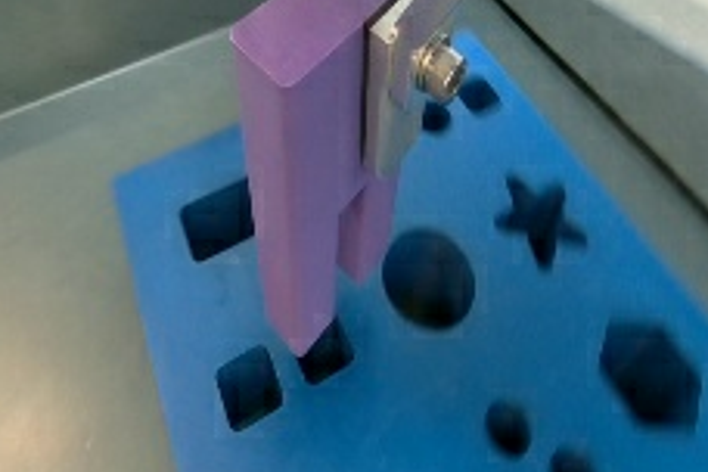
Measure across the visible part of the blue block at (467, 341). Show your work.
Real span ≈ 23.4 cm
Endpoints: (164, 415), (680, 291)
Span in the image = √((680 - 164)² + (415 - 291)²) = 531 px
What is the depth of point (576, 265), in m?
0.23
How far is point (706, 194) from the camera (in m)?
0.31
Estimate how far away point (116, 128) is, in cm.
33.7
